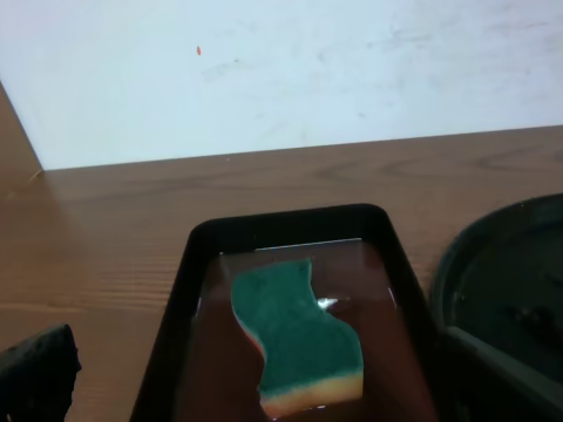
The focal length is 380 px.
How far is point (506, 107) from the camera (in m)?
0.53
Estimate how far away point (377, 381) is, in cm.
25.2
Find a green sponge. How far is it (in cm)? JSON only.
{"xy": [305, 341], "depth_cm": 25.4}
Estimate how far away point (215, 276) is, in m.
0.37
